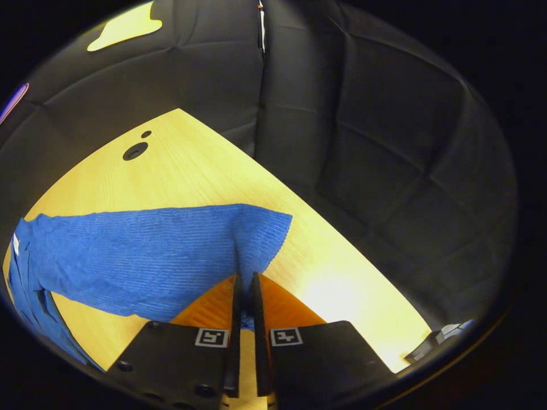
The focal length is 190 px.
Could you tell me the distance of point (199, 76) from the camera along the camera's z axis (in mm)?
345

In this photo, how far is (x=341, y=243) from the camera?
7.16 inches

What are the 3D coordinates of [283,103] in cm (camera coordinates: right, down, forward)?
(4.7, -37.2, 50.8)

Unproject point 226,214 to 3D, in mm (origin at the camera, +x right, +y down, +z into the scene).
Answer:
(-49, 11, 185)

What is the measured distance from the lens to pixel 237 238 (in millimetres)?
166

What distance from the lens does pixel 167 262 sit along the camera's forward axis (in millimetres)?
146

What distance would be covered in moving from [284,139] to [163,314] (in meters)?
0.63

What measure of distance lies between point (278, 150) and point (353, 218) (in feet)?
1.30

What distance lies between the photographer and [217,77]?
0.39 meters

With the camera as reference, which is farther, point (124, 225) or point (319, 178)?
point (319, 178)

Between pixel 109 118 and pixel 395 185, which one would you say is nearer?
pixel 109 118

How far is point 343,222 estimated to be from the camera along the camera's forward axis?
2.206 feet

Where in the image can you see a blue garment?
(27, 285)

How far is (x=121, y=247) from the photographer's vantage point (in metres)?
0.15

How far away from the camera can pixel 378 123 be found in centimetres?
40.4

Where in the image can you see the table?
(195,171)

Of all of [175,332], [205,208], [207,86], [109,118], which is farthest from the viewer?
[207,86]

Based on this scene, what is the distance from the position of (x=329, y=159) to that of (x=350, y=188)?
0.13 meters

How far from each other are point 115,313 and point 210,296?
0.427ft
